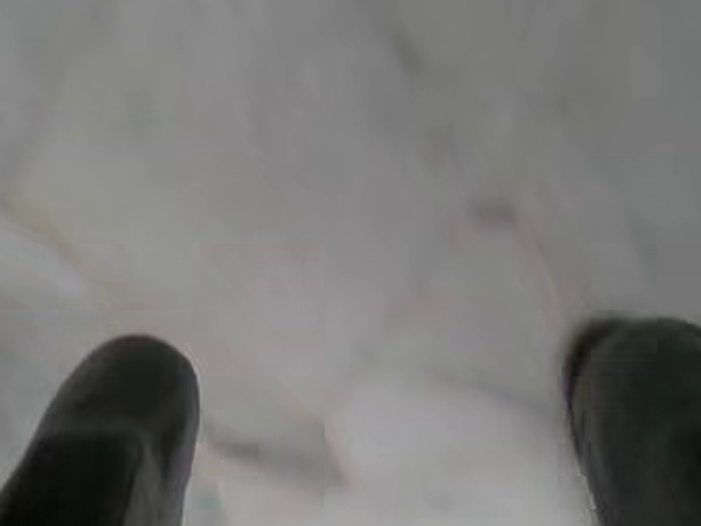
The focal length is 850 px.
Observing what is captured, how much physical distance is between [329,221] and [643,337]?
512 millimetres

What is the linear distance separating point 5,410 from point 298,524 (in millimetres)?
247

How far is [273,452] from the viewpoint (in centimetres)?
61.6

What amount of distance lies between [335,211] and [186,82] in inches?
5.68

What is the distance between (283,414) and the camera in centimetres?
61.6

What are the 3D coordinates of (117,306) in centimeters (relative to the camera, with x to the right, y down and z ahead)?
(-17.5, 3.3, 63.3)

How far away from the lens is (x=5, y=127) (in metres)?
0.647

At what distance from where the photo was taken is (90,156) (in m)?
0.635

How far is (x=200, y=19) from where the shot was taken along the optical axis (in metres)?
0.624

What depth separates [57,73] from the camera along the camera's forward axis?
2.101ft

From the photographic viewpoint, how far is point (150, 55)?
62.9 centimetres

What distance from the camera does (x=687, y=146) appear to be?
1.898ft

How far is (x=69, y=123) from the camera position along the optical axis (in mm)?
638

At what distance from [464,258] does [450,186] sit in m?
0.051

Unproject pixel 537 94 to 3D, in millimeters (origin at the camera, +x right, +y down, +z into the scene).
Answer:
(127, -113, 590)

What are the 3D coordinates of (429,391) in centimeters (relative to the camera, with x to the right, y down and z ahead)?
(5.6, 9.2, 60.1)

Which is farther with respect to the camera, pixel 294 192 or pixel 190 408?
pixel 294 192

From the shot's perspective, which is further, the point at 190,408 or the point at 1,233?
the point at 1,233

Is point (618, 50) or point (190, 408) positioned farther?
point (618, 50)

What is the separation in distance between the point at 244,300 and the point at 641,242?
280 mm

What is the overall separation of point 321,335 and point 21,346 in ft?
0.773
